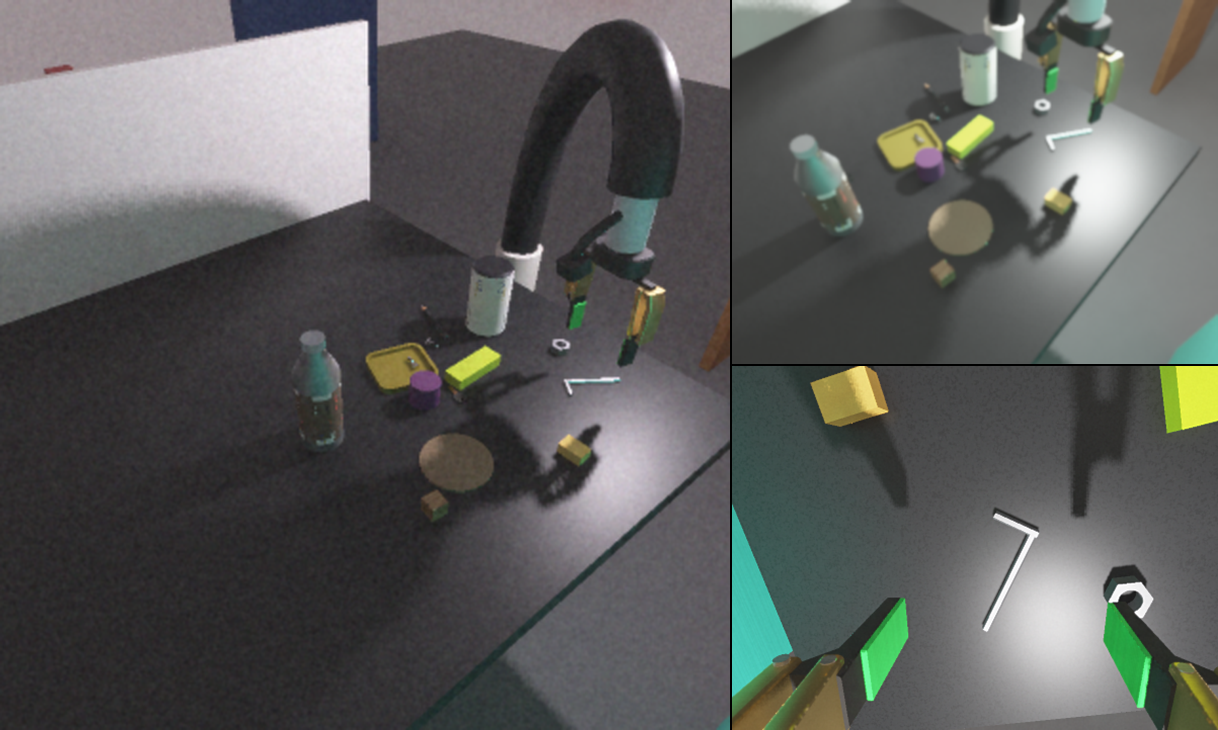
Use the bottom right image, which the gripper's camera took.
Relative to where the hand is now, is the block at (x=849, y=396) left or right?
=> Left
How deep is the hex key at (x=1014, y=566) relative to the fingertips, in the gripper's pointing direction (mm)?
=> 71 mm
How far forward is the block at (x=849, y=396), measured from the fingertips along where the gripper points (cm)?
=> 6.8 cm
